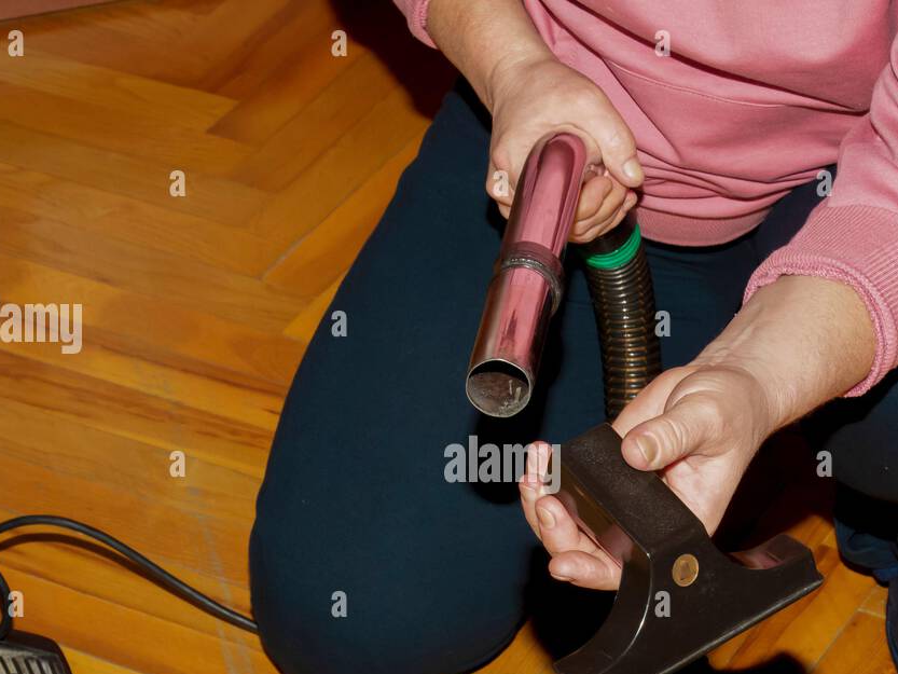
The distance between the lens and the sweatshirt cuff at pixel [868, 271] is 1.415 m.
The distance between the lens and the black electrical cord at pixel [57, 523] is 1.816 m.
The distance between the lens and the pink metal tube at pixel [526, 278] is 1.346 m.
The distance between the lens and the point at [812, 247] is 1.433 m.
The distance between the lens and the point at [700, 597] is 1.305 m.
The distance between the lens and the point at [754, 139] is 1.599 m.
